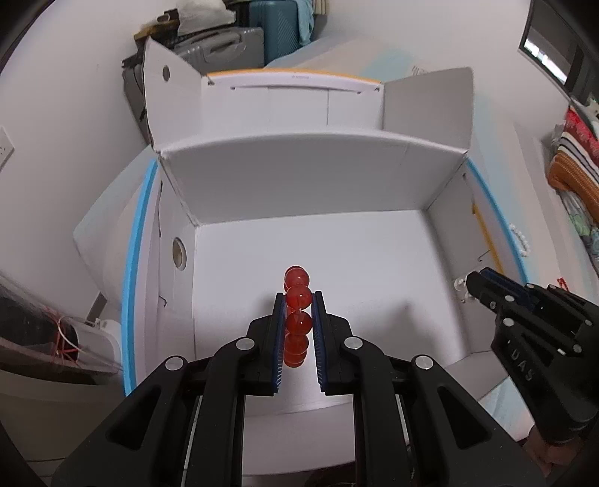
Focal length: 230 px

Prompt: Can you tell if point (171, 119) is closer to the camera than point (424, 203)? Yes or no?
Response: Yes.

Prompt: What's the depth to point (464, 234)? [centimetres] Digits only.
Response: 23.4

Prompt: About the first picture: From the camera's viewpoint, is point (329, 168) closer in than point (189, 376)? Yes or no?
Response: No.

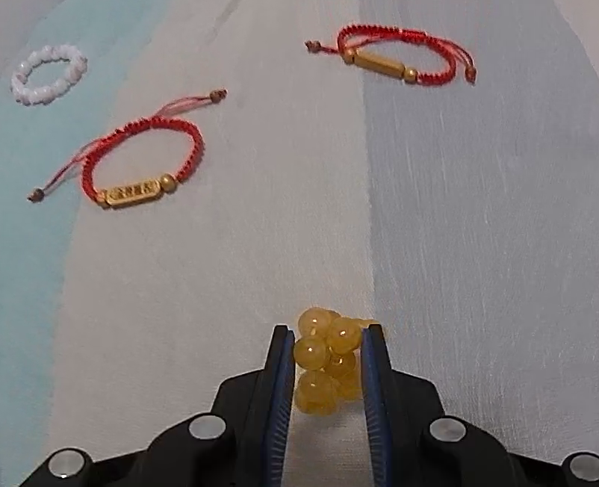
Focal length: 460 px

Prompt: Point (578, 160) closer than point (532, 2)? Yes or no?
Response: Yes.

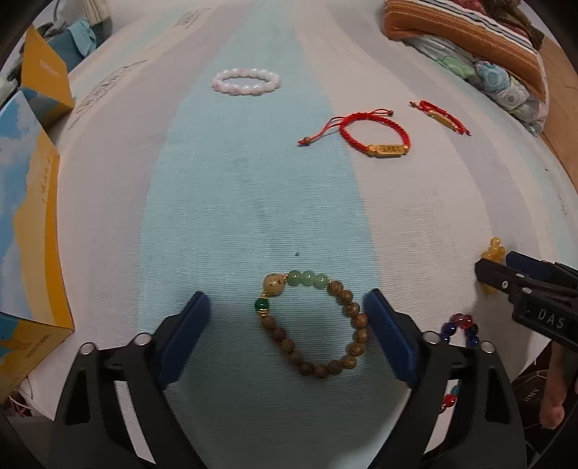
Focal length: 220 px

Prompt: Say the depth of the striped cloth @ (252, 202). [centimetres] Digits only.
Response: 13.6

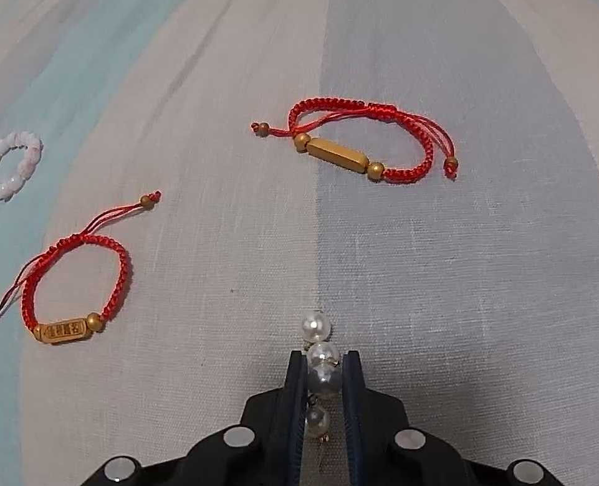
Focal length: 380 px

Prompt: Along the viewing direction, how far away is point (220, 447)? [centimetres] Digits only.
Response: 6.9

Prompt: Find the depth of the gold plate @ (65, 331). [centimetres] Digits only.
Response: 14.8

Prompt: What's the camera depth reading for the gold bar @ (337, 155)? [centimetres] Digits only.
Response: 16.9

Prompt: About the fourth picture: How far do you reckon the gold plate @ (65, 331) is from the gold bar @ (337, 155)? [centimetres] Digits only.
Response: 14.7

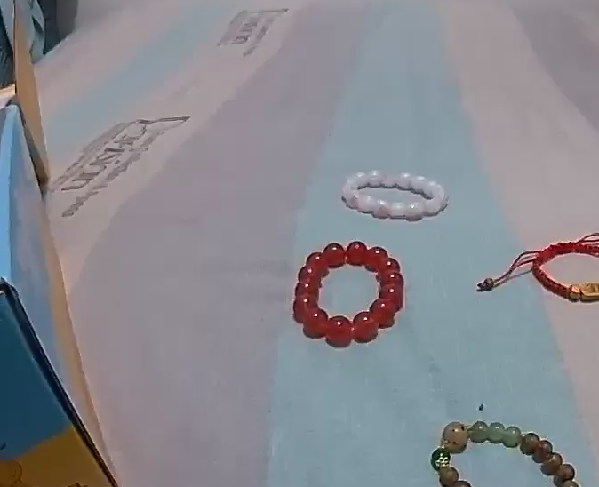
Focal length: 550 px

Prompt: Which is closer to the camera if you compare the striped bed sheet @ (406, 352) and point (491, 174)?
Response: striped bed sheet @ (406, 352)

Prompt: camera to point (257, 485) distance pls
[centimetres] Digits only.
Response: 21.1

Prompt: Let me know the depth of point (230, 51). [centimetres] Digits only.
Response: 92.9

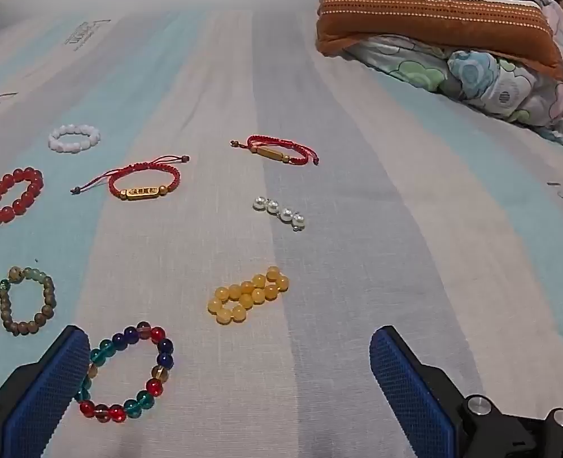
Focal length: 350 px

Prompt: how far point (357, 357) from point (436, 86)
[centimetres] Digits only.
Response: 80.6

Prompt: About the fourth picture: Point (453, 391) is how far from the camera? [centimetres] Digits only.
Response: 12.3

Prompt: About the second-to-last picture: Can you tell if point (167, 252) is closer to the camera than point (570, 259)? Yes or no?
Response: No.

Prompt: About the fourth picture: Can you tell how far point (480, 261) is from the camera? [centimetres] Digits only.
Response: 14.3

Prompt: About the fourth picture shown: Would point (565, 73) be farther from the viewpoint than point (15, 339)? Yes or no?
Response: Yes.

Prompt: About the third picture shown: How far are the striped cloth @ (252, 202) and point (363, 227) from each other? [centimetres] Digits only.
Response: 7.1

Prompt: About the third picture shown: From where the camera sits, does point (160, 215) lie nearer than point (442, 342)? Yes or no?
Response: No.

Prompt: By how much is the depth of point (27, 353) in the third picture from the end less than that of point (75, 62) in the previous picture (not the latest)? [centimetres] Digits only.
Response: 83.2

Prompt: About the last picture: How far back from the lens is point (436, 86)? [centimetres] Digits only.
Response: 78.4

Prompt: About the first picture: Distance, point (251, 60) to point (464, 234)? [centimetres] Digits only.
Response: 80.7

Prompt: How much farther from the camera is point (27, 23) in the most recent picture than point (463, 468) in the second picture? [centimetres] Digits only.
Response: 80.5

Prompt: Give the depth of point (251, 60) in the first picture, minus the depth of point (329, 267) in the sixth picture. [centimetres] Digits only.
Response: 31.3

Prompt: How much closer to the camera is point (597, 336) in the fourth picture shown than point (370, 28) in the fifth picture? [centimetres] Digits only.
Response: 85.7

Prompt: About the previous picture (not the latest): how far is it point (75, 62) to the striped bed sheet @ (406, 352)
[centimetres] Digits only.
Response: 97.7

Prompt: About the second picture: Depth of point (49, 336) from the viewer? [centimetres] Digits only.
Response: 19.7

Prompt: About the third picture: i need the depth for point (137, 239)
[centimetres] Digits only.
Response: 12.0

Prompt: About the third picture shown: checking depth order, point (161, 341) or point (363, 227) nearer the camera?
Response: point (161, 341)

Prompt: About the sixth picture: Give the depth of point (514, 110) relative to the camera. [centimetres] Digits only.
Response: 69.2

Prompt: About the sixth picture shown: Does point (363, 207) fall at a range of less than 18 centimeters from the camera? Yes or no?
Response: No.

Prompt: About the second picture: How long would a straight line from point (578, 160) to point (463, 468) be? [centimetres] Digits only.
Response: 19.7

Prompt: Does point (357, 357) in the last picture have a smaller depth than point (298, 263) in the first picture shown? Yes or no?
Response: Yes.

